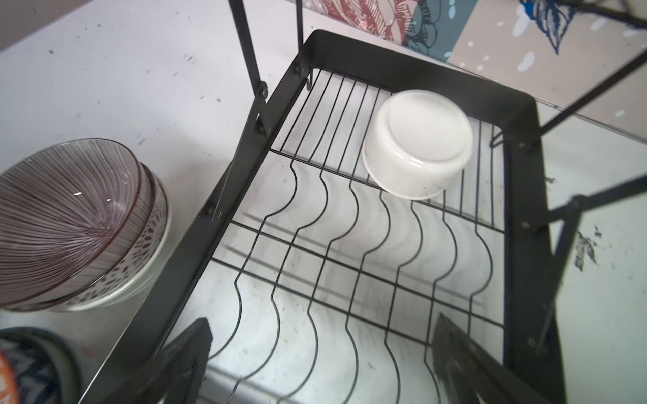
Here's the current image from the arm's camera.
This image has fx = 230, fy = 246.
Question: Looking at a transparency of this image from the side where it reads correctly, is the speckled bowl at column 136, row 269 to the left or right?
Options: right | left
Answer: left

Question: Would pulling the mauve-striped bowl at column 66, row 213 to the right bring it closer to the centre of the photo?
Options: yes | no
Answer: yes

